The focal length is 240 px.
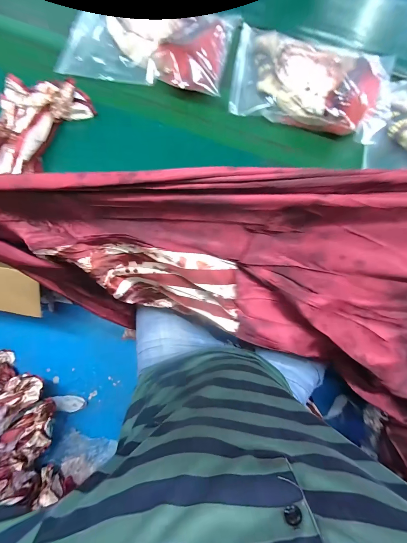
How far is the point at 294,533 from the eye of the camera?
0.150m

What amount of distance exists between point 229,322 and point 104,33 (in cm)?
74.4

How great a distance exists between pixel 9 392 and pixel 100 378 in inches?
12.80

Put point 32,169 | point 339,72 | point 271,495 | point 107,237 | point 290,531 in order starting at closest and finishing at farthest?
point 290,531 → point 271,495 → point 107,237 → point 32,169 → point 339,72

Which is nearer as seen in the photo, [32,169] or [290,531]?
[290,531]

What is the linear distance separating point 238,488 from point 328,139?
66.7 centimetres

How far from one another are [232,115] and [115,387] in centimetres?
114.4

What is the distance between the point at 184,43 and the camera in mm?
511

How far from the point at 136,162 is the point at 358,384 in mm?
747

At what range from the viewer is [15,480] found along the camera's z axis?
2.741 ft

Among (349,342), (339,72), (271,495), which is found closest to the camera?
(271,495)

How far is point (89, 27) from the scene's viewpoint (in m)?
0.576

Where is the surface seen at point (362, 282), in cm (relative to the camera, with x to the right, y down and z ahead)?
(22.6, 1.6, 33.5)

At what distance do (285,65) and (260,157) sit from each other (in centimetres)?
19.3

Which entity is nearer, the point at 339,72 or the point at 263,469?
the point at 263,469

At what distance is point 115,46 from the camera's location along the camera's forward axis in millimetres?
569

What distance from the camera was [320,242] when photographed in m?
0.313

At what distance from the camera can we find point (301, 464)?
0.212 meters

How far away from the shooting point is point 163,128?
0.573m

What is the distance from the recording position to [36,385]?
935mm

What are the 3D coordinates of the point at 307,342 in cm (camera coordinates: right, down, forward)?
(18.1, 12.4, 41.1)

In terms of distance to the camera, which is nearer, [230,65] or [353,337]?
[353,337]

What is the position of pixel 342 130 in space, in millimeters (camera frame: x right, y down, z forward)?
(309, -314, 525)
